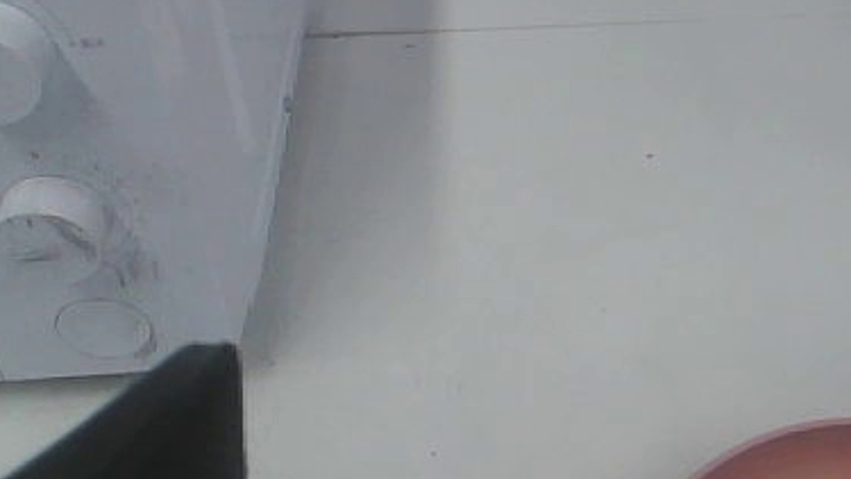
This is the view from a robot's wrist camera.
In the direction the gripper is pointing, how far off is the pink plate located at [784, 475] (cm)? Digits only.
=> 24.6
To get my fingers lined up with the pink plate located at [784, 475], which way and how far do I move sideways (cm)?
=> right by 8.5
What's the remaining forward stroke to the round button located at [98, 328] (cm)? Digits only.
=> 28.9
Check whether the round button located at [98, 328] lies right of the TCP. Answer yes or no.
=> No.
